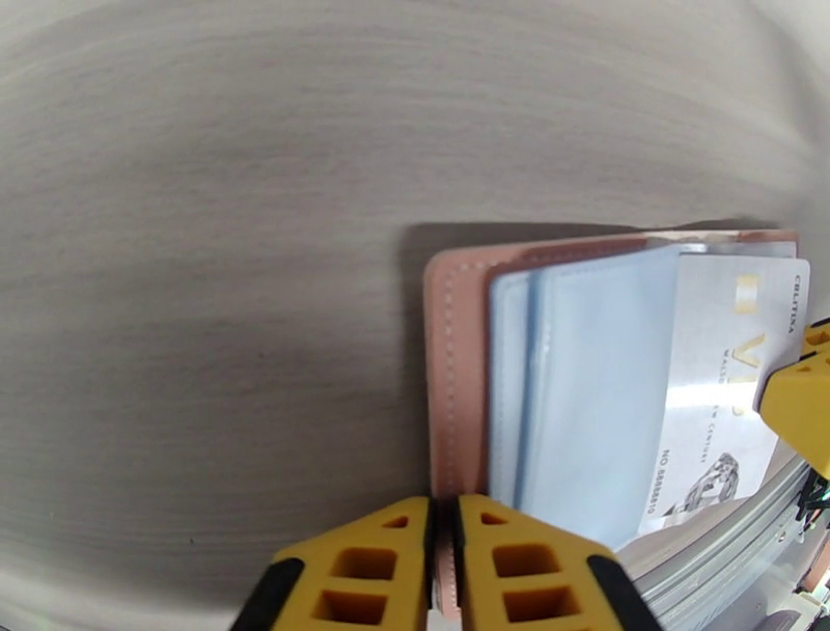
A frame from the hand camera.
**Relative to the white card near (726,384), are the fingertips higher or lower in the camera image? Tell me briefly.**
In the camera image, the fingertips appear lower than the white card near (726,384).

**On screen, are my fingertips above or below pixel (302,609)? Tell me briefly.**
The fingertips appear above pixel (302,609) in the 2D image.

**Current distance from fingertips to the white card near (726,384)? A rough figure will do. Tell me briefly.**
About 9cm.

